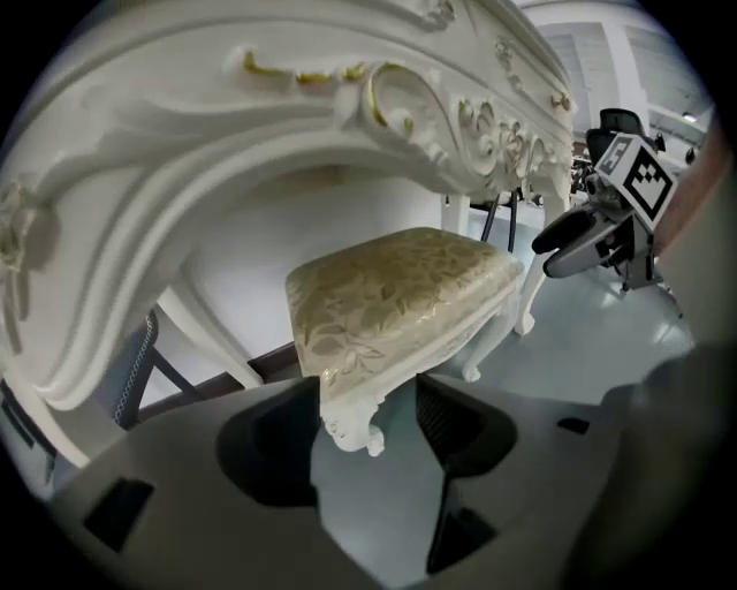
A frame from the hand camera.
Input: Estimate the distance that separates the point at pixel x=392, y=293 and the spot at pixel x=252, y=273.
Output: roughly 40.6cm
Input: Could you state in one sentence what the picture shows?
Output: The picture shows a gripper's view of a padded seat with carved white legs, positioned beneath an ornate white piece of furniture.
Input: The point at pixel x=392, y=293 is how far from the camera?
Output: roughly 17.2cm
Input: How much distance separates the camera from the spot at pixel x=238, y=326?
Output: roughly 42.7cm
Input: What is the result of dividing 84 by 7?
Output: The result of dividing 84 by 7 is 12.
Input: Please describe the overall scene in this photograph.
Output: A white, ornately carved piece of furniture with some gold-coloured details stands over a padded seat covered in a shiny floral fabric. The jaws of a gripper are visible at the bottom, and another gripper bearing a black-and-white square marker appears on the right. The floor is a smooth bluish grey, and a bright room can be seen in the background.
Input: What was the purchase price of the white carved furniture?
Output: The photograph does not indicate its price, so I cannot tell.
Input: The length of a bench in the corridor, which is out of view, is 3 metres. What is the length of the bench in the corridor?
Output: The bench in the corridor is 3 metres long.
